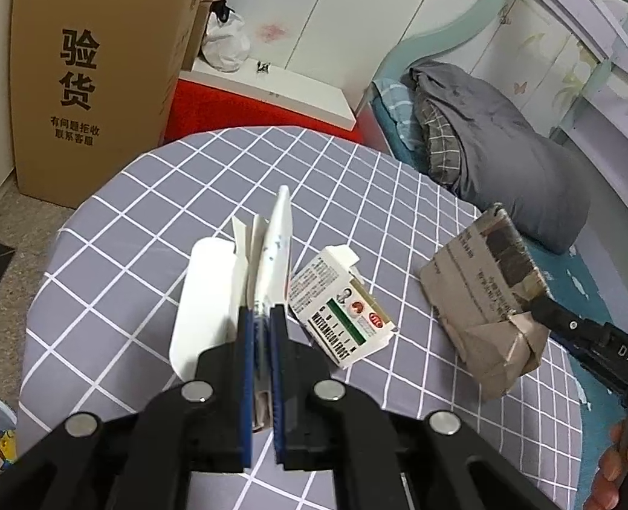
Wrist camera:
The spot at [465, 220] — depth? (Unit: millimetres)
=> About 516 millimetres from the camera.
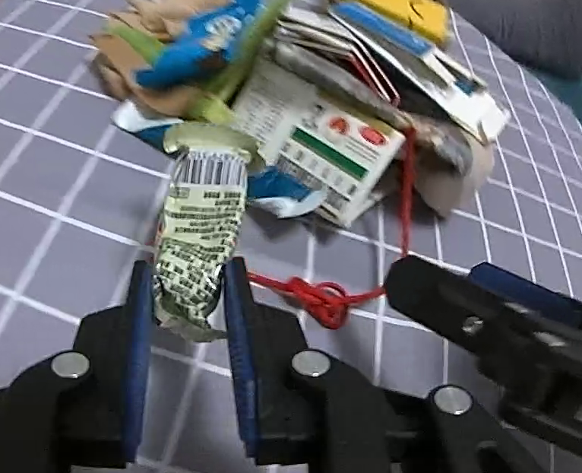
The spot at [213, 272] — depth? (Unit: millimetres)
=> About 124 millimetres from the camera.
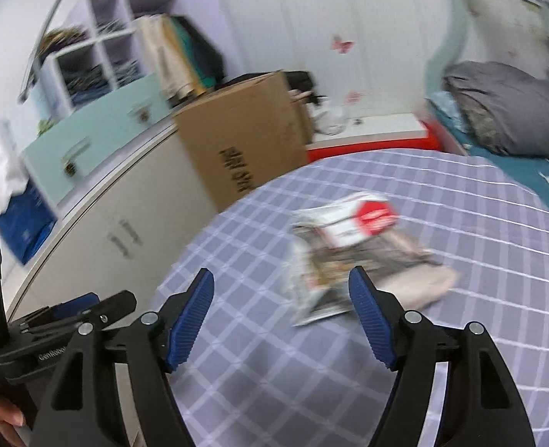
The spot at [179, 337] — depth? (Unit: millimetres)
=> About 72 millimetres from the camera.
